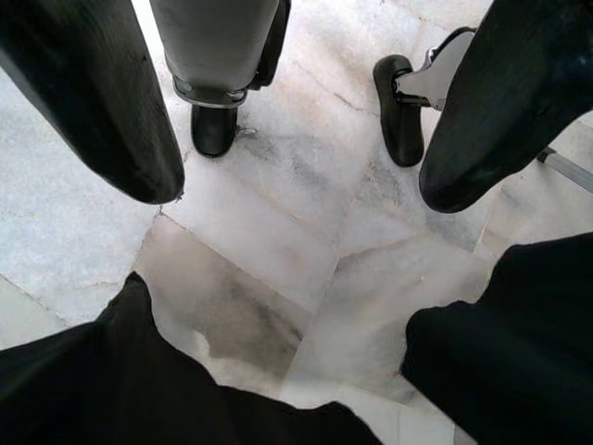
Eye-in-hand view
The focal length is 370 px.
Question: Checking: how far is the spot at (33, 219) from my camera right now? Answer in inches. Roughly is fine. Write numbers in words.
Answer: twenty-two inches

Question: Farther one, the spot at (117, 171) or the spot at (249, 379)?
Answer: the spot at (249, 379)

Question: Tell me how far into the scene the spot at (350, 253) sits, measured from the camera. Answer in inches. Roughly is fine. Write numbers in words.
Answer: twenty-five inches

